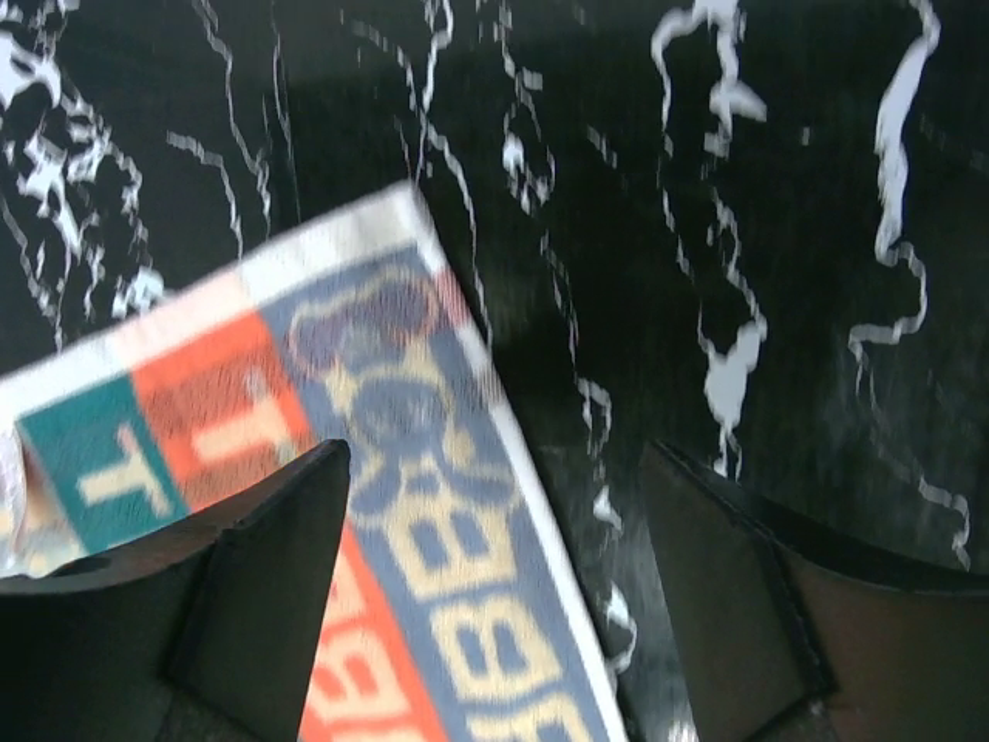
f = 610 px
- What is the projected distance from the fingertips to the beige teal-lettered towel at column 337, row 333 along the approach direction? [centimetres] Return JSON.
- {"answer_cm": 5.1}
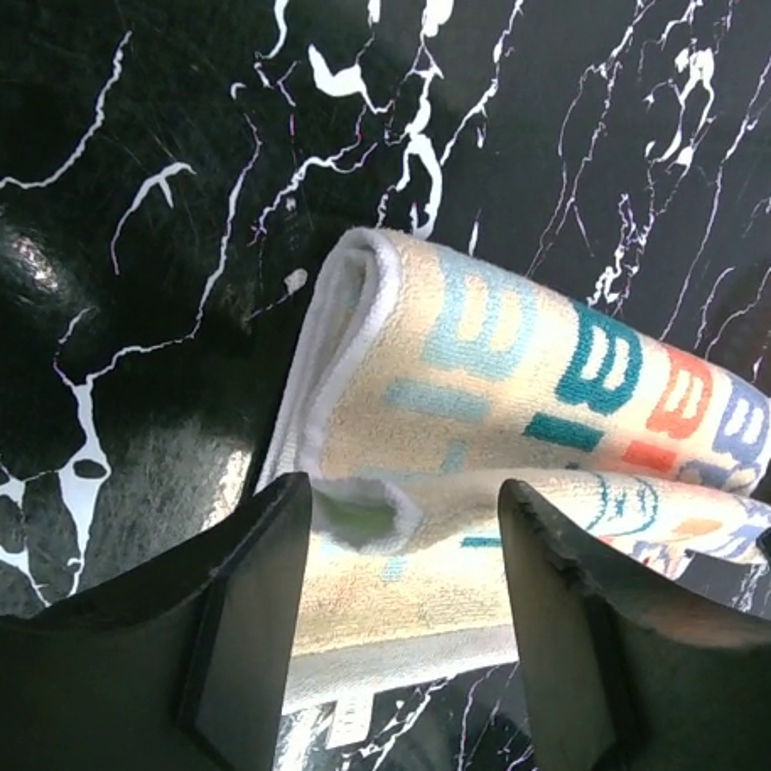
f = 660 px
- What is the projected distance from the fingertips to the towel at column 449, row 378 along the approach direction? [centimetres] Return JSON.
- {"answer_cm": 3.5}
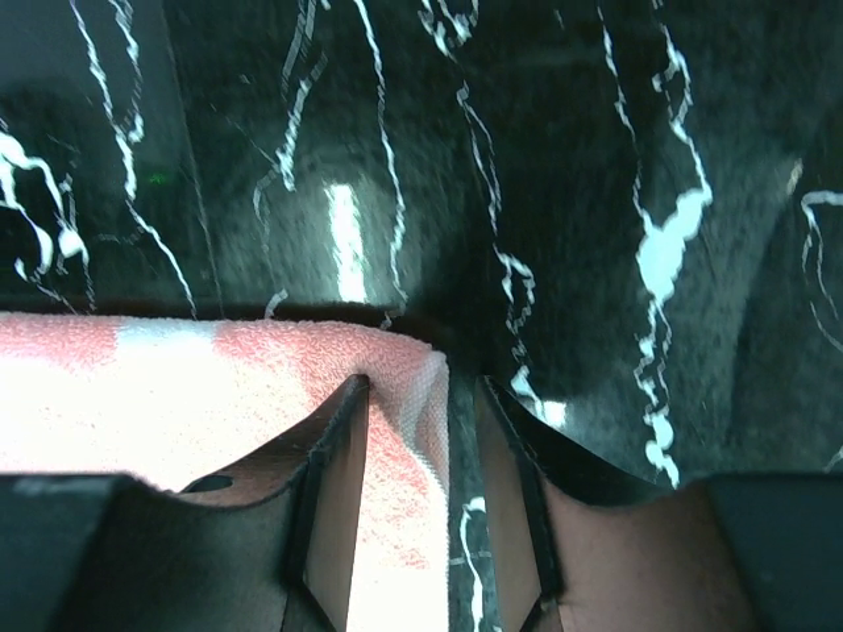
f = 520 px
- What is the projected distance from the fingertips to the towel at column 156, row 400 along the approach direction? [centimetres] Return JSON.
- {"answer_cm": 0.6}
